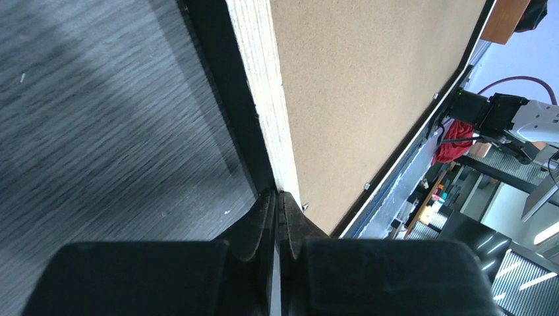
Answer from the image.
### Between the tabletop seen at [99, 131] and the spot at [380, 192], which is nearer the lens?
the tabletop seen at [99, 131]

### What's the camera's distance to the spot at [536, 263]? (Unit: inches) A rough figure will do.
approx. 134 in

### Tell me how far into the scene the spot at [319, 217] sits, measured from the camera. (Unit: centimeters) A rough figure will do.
approx. 27 cm

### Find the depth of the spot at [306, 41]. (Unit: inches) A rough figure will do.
approx. 5 in

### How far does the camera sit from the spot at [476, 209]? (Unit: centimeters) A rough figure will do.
approx. 374 cm

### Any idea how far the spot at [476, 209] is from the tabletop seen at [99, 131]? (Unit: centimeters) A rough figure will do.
approx. 457 cm

